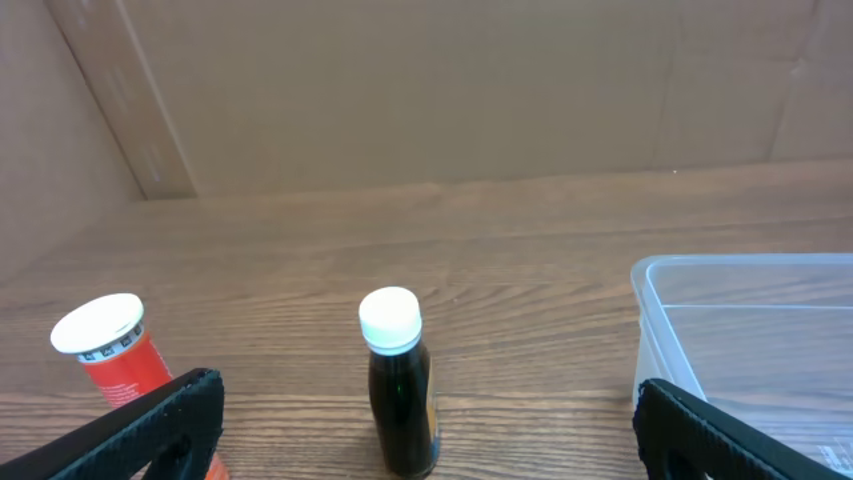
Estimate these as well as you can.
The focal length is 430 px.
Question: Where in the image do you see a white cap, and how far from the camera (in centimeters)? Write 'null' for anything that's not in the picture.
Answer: (x=99, y=322), 18.5 cm

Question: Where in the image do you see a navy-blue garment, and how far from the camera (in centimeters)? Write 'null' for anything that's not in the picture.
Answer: null

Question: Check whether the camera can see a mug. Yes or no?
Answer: no

